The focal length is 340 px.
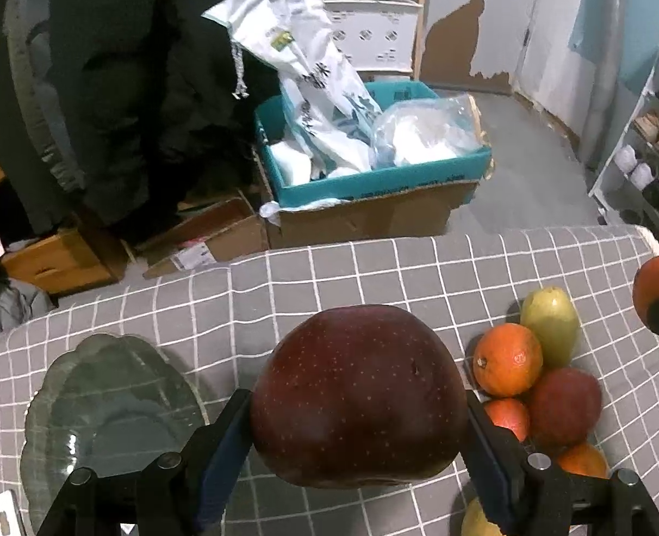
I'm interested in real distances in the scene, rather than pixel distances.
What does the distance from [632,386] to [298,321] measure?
1.238 feet

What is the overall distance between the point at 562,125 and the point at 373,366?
185.0 cm

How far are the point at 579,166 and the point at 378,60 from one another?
3.722 ft

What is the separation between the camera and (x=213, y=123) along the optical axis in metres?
0.482

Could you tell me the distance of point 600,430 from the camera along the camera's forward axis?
22.0 cm

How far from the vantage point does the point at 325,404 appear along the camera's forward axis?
78 millimetres

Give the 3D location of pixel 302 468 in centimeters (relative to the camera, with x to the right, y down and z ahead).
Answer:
(-0.8, 5.2, 7.5)

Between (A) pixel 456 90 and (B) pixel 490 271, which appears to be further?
(A) pixel 456 90

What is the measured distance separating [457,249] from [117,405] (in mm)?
367

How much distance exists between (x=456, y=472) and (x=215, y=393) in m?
0.206

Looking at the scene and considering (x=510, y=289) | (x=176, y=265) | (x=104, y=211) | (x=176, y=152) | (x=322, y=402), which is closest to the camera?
(x=322, y=402)

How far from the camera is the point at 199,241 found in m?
0.636

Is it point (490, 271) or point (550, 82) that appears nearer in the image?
point (490, 271)

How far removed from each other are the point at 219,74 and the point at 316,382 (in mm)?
498

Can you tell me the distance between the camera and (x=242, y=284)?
299mm

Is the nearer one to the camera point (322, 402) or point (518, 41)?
point (322, 402)

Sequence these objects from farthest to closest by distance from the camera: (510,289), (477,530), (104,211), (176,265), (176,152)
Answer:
(176,265) > (176,152) > (104,211) > (510,289) > (477,530)

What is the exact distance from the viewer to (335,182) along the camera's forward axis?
0.438 m

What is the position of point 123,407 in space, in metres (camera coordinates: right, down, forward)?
(-0.193, 0.121, 0.244)

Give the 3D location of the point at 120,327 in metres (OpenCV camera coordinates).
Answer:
(-0.210, 0.052, 0.282)

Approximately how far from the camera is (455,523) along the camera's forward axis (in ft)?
0.615

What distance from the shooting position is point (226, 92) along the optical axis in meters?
0.448

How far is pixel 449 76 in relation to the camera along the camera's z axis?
1434 millimetres
